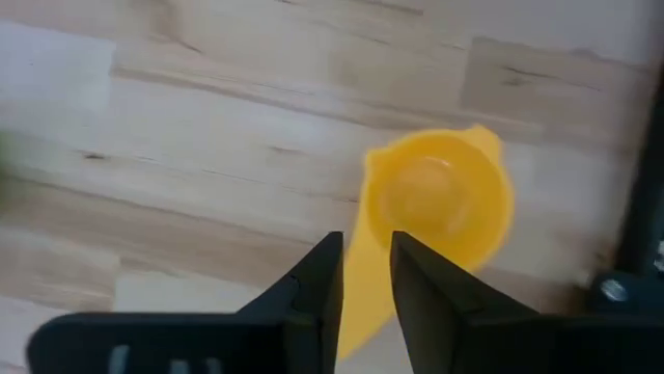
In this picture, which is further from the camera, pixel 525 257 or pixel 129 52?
pixel 129 52

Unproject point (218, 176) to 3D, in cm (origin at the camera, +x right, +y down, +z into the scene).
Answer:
(-7.1, -0.8, 20.0)

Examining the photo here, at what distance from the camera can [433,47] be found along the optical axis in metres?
0.183

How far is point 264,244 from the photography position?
0.197 meters

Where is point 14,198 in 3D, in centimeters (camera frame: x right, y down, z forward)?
(-21.2, 0.6, 21.8)

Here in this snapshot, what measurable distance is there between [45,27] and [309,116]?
0.600 feet

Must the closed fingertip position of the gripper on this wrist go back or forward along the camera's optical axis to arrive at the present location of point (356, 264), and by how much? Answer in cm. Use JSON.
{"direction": "forward", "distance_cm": 7.4}

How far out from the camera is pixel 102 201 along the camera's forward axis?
0.690 ft

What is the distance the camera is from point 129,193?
0.682ft

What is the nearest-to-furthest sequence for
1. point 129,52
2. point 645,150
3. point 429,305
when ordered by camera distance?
point 429,305
point 645,150
point 129,52

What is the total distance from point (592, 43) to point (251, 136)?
0.191m

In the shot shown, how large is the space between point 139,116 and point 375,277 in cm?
17.2

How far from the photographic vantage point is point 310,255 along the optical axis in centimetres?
8.6

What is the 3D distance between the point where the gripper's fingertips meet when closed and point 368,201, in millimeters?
73

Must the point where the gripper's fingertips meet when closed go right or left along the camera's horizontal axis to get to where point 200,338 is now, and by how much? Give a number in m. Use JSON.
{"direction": "left", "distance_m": 0.024}

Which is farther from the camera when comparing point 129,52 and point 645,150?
point 129,52

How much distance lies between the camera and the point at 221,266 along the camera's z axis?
201 millimetres

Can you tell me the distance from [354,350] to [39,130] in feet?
0.791

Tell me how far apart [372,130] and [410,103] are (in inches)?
0.99

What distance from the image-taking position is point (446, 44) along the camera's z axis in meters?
0.182

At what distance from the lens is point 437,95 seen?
183 millimetres

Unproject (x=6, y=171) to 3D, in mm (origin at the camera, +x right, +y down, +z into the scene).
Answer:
(-217, -12, 218)

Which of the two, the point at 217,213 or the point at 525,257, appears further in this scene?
the point at 217,213

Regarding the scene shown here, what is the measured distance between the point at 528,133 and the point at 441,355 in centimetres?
15.2

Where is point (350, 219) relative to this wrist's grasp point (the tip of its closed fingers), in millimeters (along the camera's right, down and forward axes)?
(-3, -2, 80)

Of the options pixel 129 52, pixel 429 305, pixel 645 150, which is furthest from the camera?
pixel 129 52

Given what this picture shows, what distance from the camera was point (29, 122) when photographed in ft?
0.706
